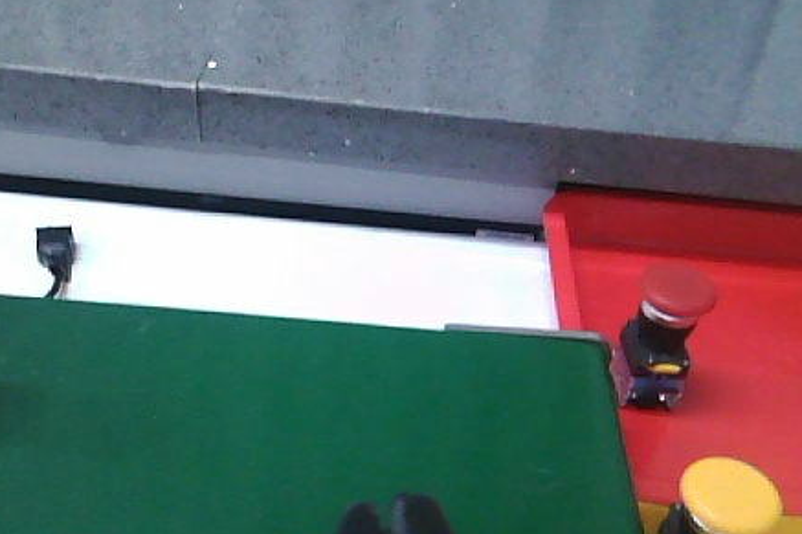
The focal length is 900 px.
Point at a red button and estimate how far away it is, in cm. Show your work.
Pixel: (678, 289)
Endpoints: (643, 276), (713, 304)
Apparent size = sqrt((713 - 643)^2 + (304 - 276)^2) = 75 px
True size: about 3.5 cm
Depth = focal length * true size / apparent size = 900 * 3.5 / 75 = 42.0 cm
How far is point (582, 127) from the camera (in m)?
0.528
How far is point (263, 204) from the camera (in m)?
0.601
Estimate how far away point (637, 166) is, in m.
0.542
